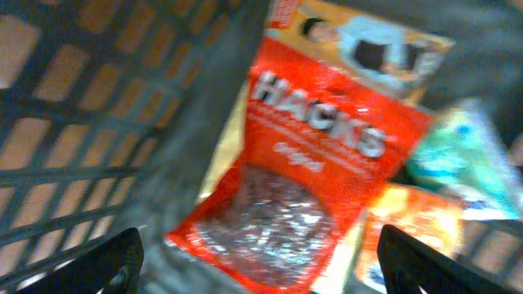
Estimate how much forward motion is left before the fingertips draw level with the green packet. Reply in plain English. -> Approximately 78mm.
The green packet, left of the hand or right of it? Reply in plain English. -> It's right for the green packet.
